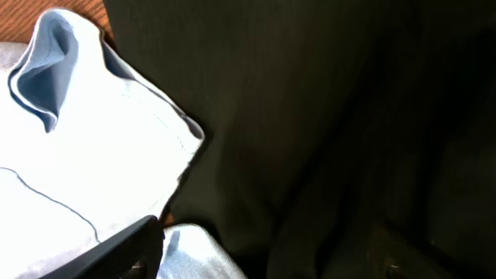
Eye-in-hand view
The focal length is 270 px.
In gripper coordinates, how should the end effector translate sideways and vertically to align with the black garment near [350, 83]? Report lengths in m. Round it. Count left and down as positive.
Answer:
[-0.04, -0.04]
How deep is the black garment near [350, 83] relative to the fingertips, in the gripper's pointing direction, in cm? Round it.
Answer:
4
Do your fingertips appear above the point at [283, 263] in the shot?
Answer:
yes
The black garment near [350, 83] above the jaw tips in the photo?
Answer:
yes
